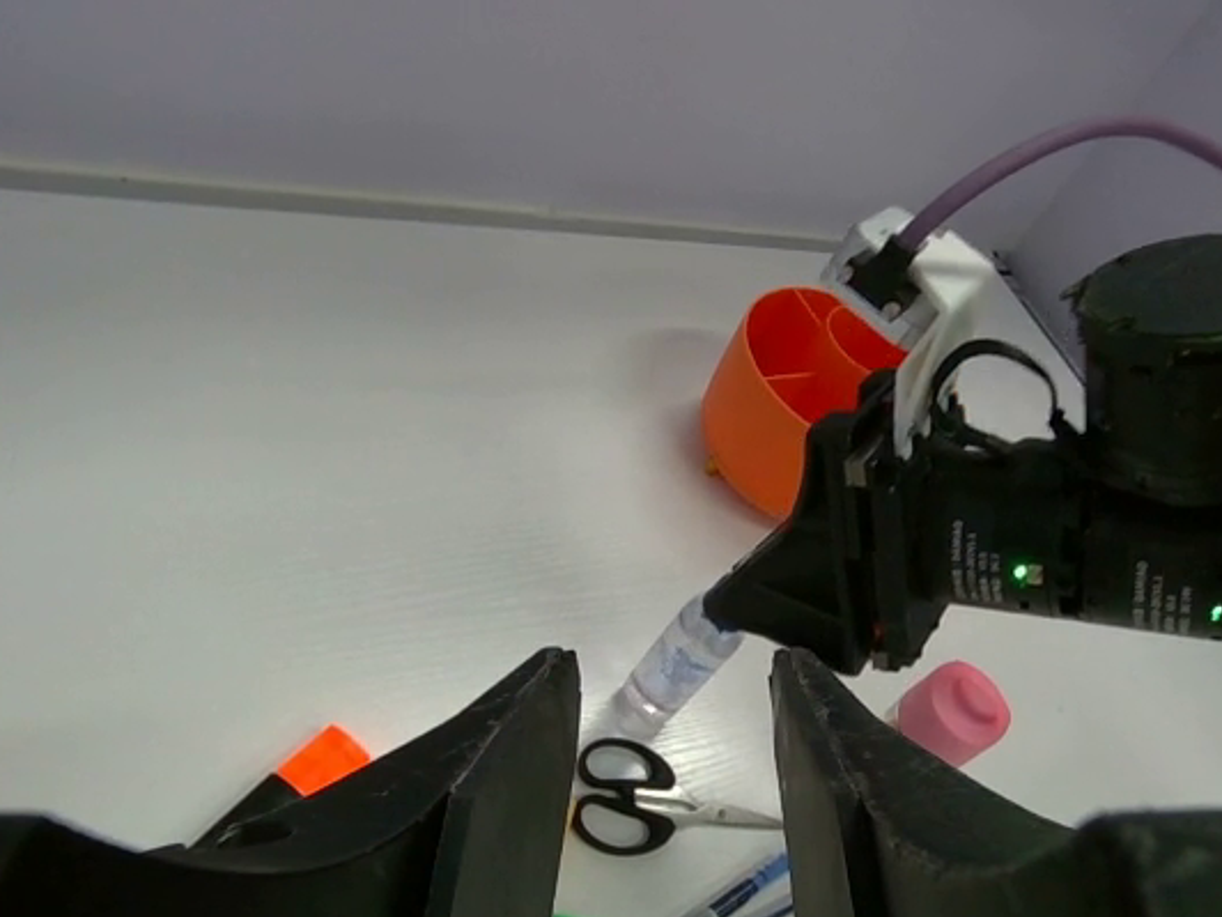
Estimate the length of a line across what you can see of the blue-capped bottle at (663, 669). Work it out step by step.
Actual size ≈ 3.0 cm
Endpoints: (646, 655), (694, 695)
Size in the image = √((694 − 646)² + (695 − 655)²) = 62 px
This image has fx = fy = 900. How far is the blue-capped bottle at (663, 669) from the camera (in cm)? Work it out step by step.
Distance = focal length × actual size ÷ size in the image = 900 × 3.0 ÷ 62 = 43.5 cm
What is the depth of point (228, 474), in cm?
45.4
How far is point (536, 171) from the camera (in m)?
0.677
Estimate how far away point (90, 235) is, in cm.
50.3
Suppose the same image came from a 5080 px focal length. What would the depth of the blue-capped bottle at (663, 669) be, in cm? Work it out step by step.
Distance = focal length × actual size ÷ size in the image = 5080 × 3.0 ÷ 62 = 245.8 cm
